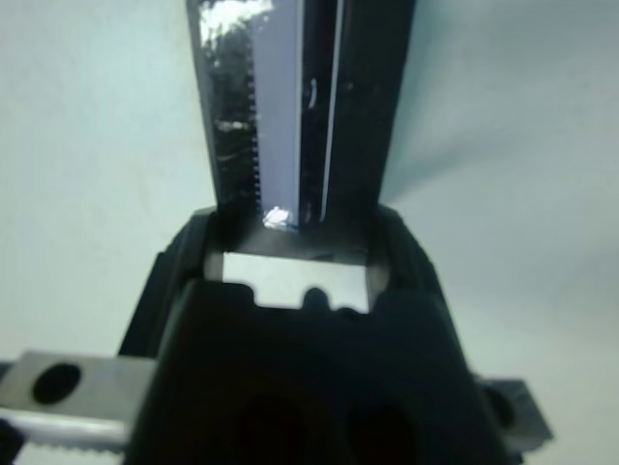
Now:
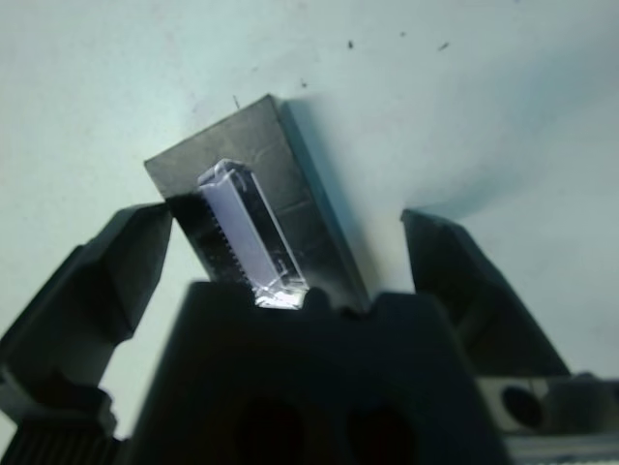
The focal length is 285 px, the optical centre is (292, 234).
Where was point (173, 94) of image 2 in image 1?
out of view
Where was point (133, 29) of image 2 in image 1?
out of view
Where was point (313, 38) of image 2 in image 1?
out of view
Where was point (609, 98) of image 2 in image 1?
out of view
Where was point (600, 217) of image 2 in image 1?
out of view
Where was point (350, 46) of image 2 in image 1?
out of view
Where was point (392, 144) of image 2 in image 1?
out of view
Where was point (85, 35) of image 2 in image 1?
out of view
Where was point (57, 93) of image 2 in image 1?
out of view
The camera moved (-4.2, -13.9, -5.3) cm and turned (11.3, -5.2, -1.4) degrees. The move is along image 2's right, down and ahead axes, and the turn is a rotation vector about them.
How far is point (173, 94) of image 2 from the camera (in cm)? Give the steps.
Match in image 1: out of view, so can't triangulate
Depth by eye ≈ 11.1 cm
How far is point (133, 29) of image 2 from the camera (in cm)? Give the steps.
Match in image 1: out of view, so can't triangulate
Depth by eye ≈ 10.4 cm
